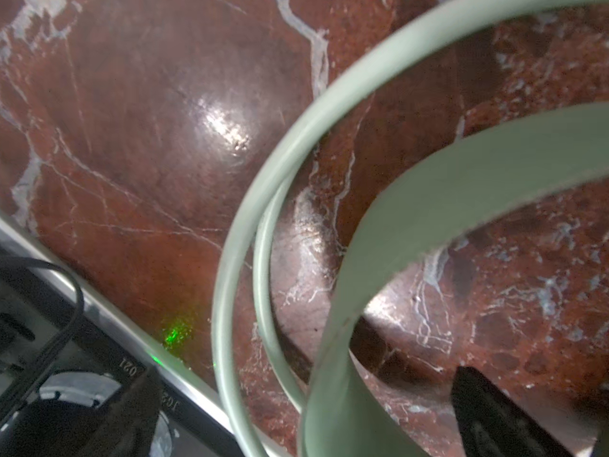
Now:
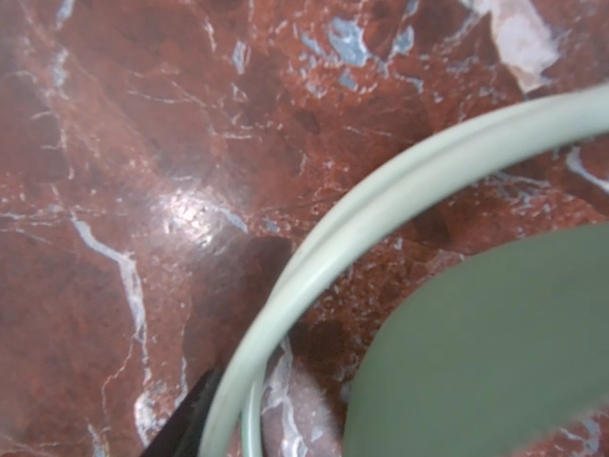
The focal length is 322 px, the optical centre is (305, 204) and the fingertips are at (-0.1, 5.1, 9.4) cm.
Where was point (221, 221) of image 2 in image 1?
out of view
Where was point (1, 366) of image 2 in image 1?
[179, 147]
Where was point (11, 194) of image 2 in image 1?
out of view
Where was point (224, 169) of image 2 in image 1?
out of view
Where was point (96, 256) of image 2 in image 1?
[290, 33]
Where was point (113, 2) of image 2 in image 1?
out of view
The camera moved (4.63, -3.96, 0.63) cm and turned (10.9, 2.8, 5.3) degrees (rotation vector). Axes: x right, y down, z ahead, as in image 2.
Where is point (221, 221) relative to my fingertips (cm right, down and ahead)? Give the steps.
Same point in image 1: out of view, so can't triangulate
Estimated depth ≈ 8.7 cm
Right of the camera = (x - centre x) * depth / focal length = (221 - 305) * 8.7 / 322 = -2.3 cm
Down from the camera = (y - centre y) * depth / focal length = (221 - 204) * 8.7 / 322 = 0.5 cm
Offset = (right, down, depth) - fingertips = (-2.3, 0.5, 8.7) - (-0.1, 5.1, 9.4) = (-2.2, -4.6, -0.7) cm
Would the fingertips close on that exact spot? no
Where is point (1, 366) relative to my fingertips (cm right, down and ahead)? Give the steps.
Same point in image 1: (179, 147)
Lens distortion: small
With the camera's turn undone = (179, 147) rotated by (-10.9, -2.8, -5.3) degrees = (160, 221)
Shift in x = 160 - 1 = 159 px
Pixels from centre = 160 - 305 = -145 px
Depth = (focal length * move right - pixels from centre * move ahead) / shift = (322 * 4.63 - (-145) * 0.63) / 159 = (1490.86 - (-91.35)) / 159 = 1582.21 / 159 = 10.0 cm
Right of the camera ≈ -9.5 cm
Down from the camera ≈ 4.7 cm
Offset = (right, down, depth) - fingertips = (-9.5, 4.7, 10.0) - (-0.1, 5.1, 9.4) = (-9.4, -0.4, 0.6) cm
Would the fingertips close on that exact spot? no
